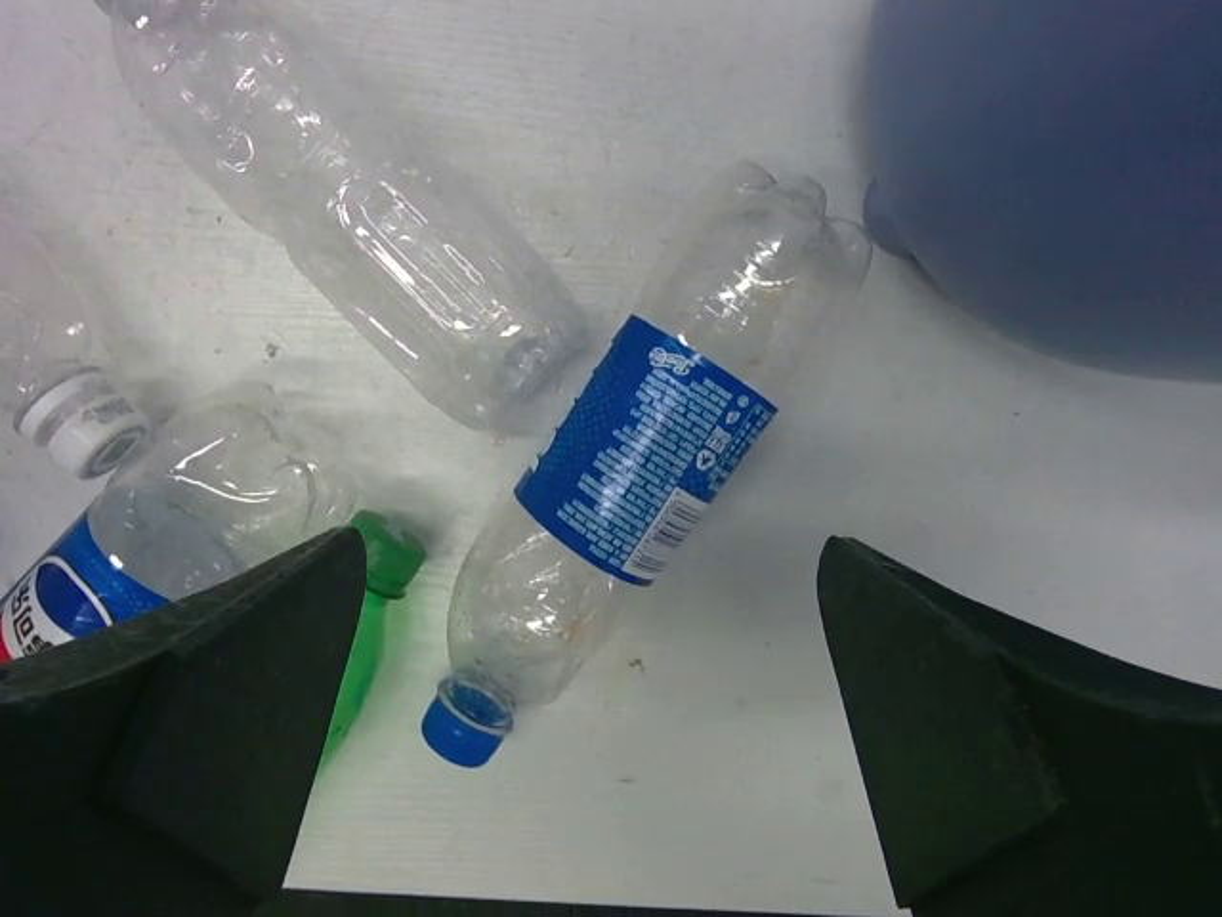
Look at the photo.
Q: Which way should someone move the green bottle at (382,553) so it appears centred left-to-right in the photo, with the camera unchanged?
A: right
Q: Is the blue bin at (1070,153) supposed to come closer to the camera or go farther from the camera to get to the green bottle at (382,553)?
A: farther
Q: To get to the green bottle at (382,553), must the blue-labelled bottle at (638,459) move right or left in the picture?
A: left
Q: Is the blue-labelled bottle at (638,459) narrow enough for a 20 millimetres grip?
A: nope
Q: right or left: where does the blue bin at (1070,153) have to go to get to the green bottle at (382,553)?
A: left
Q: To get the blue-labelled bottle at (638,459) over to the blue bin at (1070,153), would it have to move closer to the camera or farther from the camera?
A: closer
